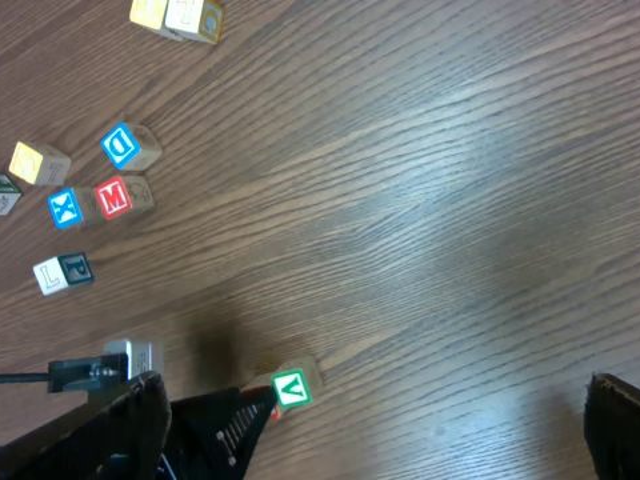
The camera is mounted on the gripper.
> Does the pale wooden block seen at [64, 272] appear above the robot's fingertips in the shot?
Yes.
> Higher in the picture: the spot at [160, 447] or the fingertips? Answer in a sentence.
In the picture, the fingertips appear higher than the spot at [160, 447].
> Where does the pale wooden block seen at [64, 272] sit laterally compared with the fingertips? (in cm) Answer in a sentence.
The lateral move that lines the hand up with the pale wooden block seen at [64, 272] is 28.4 centimetres left.
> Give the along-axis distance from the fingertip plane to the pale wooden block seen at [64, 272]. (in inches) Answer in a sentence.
Along the tool axis, the pale wooden block seen at [64, 272] sits beyond the tool tip by 10.6 inches.
